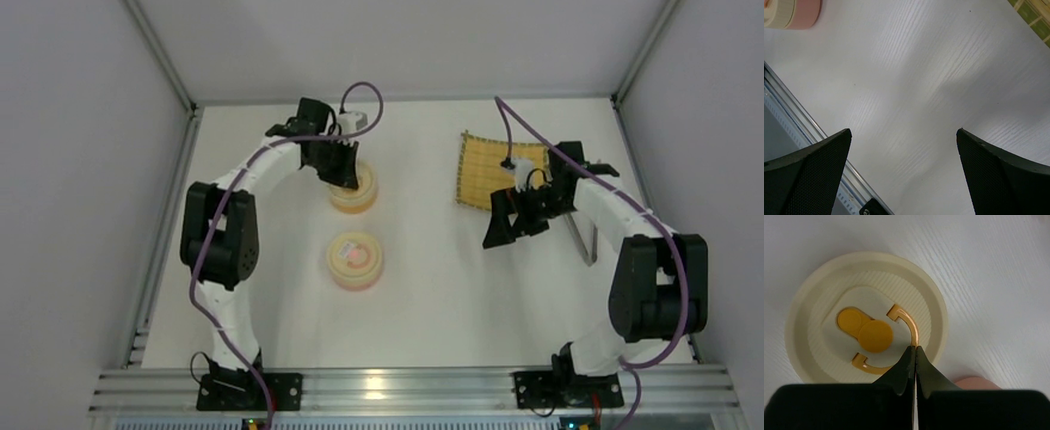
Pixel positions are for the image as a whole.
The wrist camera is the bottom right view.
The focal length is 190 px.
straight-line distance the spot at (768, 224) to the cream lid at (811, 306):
9.0 cm.
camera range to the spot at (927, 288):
14.4 cm.
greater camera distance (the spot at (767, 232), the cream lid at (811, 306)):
The spot at (767, 232).
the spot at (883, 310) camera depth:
13.7 cm.
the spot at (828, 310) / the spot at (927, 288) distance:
7.0 cm.
